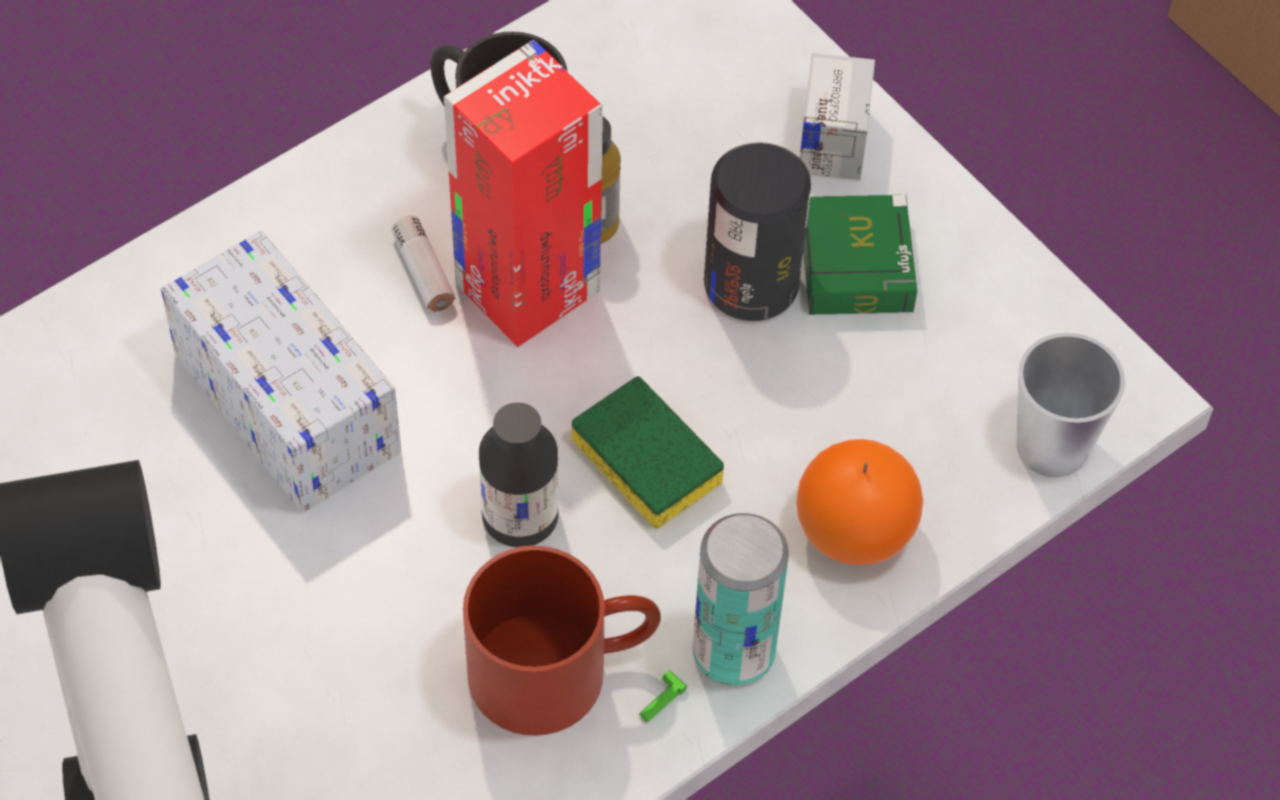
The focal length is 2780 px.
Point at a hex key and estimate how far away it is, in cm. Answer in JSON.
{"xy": [664, 696], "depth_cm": 174.2}
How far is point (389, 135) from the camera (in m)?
1.984
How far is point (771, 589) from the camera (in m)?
1.655
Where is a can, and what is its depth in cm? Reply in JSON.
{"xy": [739, 598], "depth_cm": 165.3}
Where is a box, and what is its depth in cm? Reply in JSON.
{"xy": [836, 115], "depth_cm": 192.8}
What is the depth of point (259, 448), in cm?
181.9
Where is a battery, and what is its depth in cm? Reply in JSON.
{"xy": [423, 263], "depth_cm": 189.9}
